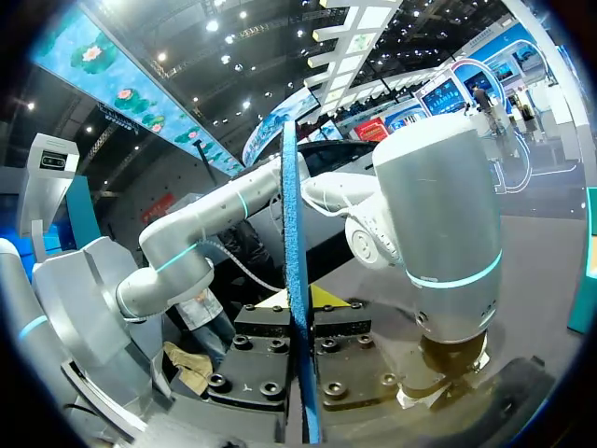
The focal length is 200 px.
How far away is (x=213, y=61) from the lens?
143.16 inches

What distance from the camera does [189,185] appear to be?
6.19 metres

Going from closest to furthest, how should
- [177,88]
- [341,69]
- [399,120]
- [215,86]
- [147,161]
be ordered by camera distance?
[177,88] < [215,86] < [147,161] < [341,69] < [399,120]

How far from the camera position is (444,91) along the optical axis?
460.0cm

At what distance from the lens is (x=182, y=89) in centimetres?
386.6

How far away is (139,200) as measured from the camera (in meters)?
5.35

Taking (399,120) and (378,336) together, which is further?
(399,120)

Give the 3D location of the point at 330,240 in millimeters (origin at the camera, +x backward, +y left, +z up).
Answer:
(-2808, -398, -357)

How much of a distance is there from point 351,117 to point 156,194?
7908 millimetres

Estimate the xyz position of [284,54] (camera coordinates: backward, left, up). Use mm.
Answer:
(-4494, 567, 4834)

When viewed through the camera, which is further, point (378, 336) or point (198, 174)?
point (198, 174)

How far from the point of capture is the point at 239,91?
16.877 ft

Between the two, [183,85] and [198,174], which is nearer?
[183,85]

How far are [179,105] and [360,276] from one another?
19.907 feet

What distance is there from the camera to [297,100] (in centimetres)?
624.7

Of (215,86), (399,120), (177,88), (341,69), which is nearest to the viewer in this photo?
(177,88)

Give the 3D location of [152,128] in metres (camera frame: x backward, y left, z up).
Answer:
(-4.157, 4.425, 2.561)

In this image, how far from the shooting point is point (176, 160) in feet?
19.86

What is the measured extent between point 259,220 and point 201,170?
5.22 meters

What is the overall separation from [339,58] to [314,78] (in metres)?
1.22

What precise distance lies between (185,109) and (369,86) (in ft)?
22.39

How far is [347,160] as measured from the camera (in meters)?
2.79

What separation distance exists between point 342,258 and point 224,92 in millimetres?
5684
